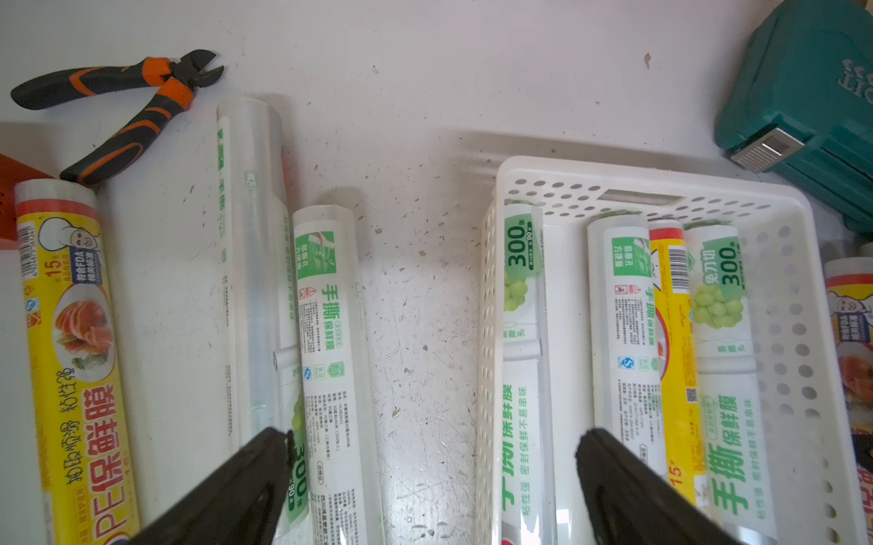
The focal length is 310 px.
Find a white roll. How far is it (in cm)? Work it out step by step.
Pixel: (341, 428)
Edge pixels: (303, 379), (369, 373)
Size in pixels = sqrt((369 - 303)**2 + (379 - 373)**2) = 66 px
Real size ~ 4.6 cm
Distance = focal length * real size / size in pixels = 310 * 4.6 / 66 = 21.6 cm
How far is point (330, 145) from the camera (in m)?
0.291
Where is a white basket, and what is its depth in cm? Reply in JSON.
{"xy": [786, 349], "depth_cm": 24.1}
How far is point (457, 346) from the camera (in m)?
0.272
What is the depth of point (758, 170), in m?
0.318
